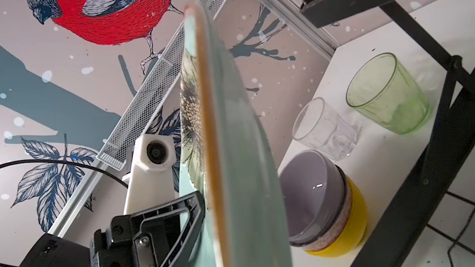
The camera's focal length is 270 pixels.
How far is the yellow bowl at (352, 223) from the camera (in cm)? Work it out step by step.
True size ≈ 8.4 cm
Edge pixels: (327, 257), (363, 196)
Apparent size = √((363 − 327)² + (257 − 196)²) = 71 px
Depth = focal length × true size ÷ apparent size = 270 × 8.4 ÷ 71 = 31.9 cm
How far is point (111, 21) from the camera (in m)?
0.620
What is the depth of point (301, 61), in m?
0.794
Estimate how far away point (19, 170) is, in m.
0.562
